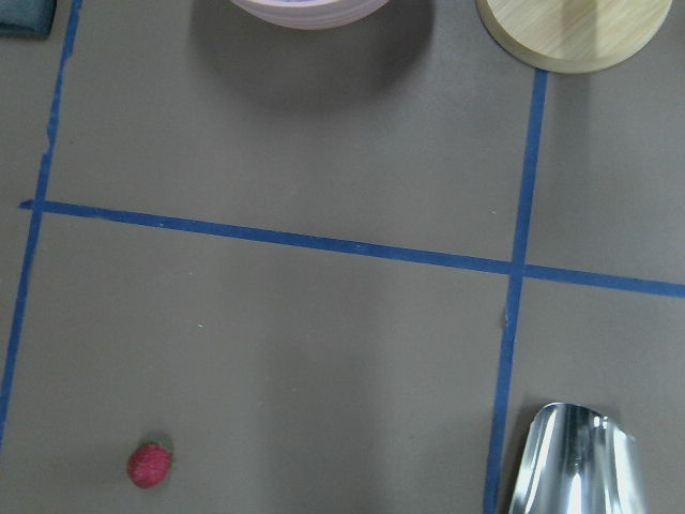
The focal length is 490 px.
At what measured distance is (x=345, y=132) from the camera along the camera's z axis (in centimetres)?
40.0

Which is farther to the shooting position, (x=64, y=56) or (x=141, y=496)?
(x=64, y=56)

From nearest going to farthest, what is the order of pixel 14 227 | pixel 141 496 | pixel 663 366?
pixel 663 366 < pixel 141 496 < pixel 14 227

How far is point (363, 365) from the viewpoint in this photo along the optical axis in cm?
38.5

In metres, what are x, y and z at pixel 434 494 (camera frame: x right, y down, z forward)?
(0.068, 0.180, 0.372)

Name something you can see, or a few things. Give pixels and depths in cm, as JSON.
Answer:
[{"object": "strawberry", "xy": [149, 466], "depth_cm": 37.0}, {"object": "metal scoop", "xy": [577, 462], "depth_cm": 34.7}]

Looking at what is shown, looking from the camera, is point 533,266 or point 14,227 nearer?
point 533,266

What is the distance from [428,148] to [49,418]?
1.249 ft

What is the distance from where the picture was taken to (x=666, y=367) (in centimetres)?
36.2

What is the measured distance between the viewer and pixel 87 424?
40.5 centimetres

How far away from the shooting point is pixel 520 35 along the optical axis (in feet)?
1.247

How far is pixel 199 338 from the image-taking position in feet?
1.313

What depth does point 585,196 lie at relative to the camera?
37.7 centimetres

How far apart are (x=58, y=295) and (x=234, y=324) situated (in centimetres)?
15.5

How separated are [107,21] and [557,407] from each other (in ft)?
1.584

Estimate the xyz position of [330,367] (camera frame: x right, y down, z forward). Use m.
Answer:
(-0.011, 0.088, 0.388)

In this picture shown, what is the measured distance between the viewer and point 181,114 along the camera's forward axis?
416 millimetres

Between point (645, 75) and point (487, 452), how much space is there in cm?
31.2
